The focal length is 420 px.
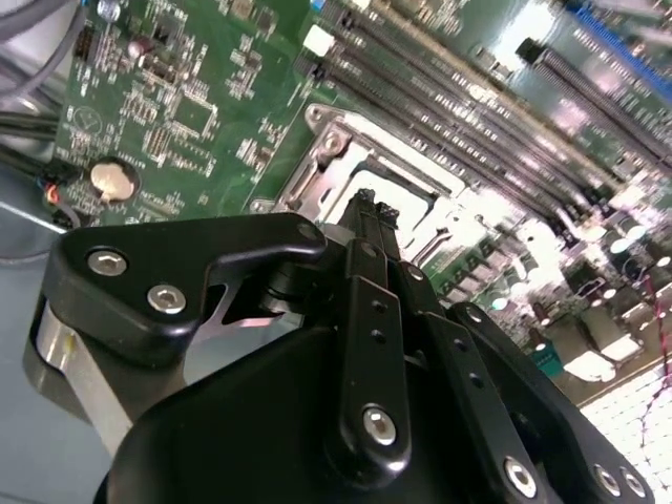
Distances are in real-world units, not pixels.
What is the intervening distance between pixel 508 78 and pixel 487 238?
0.080 metres

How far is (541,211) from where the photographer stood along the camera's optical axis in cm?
19.9

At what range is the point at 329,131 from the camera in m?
0.179

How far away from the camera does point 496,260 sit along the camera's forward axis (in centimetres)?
21.4

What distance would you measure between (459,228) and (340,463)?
0.163 metres

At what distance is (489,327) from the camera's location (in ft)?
0.379

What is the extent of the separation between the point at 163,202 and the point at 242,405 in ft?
0.556

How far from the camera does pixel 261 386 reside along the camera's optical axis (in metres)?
0.068

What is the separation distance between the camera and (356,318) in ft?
0.275

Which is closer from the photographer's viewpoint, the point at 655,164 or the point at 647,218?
the point at 655,164

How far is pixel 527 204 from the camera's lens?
0.651 feet

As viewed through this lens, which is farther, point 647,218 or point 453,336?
point 647,218

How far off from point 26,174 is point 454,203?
0.221 metres

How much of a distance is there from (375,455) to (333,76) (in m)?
0.145

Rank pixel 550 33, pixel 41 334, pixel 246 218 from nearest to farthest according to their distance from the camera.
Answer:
pixel 41 334
pixel 246 218
pixel 550 33

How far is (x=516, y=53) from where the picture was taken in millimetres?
161

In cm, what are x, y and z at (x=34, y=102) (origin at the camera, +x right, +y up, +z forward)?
(-14.3, 7.1, 19.7)

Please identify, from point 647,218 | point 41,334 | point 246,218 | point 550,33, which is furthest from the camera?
point 647,218

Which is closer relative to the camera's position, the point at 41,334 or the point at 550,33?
the point at 41,334

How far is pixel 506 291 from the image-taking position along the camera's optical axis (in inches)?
9.14

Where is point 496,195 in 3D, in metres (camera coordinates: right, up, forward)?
(0.077, 0.026, 0.198)

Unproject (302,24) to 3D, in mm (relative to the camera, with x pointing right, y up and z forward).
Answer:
(-12, 86, 159)
